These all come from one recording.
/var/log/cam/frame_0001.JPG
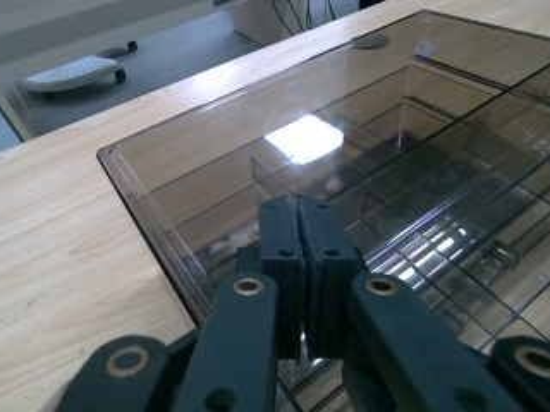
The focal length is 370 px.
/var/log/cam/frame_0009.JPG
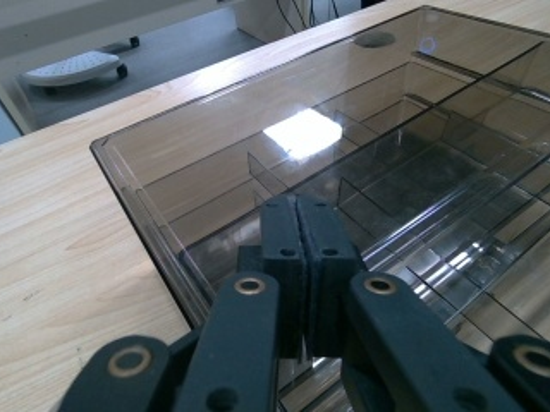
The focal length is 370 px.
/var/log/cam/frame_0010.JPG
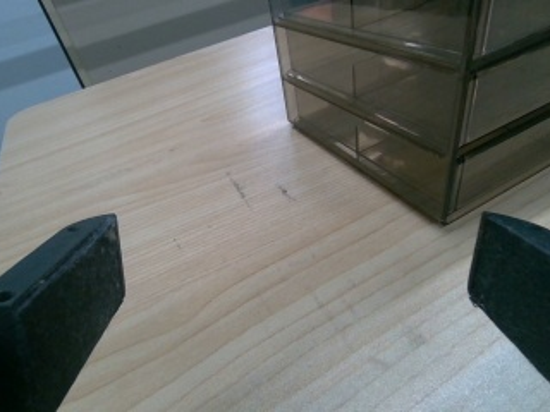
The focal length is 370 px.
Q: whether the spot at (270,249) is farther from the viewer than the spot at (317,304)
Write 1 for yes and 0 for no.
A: 1
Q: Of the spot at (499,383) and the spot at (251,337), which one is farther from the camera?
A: the spot at (251,337)
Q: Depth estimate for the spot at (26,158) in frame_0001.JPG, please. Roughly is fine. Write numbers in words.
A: thirty-four centimetres
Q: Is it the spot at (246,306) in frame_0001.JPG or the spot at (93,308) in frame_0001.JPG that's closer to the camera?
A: the spot at (246,306) in frame_0001.JPG
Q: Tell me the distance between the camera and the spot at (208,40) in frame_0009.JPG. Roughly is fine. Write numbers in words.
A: one hundred eighty-eight centimetres
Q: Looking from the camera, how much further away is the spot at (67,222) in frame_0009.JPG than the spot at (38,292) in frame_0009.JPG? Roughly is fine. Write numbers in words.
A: four centimetres
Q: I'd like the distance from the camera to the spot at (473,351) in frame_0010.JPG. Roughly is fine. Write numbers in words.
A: thirteen centimetres
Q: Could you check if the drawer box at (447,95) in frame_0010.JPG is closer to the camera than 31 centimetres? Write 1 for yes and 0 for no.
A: 1
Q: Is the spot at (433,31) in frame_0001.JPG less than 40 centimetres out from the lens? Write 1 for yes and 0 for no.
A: 1
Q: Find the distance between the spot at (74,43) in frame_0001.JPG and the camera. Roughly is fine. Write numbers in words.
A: one hundred sixteen centimetres
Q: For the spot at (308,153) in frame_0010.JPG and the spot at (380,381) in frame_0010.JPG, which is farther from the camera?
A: the spot at (308,153) in frame_0010.JPG
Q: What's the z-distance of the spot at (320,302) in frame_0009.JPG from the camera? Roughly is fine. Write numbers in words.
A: eight centimetres
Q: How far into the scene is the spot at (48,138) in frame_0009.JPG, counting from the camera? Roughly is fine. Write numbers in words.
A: thirty-six centimetres
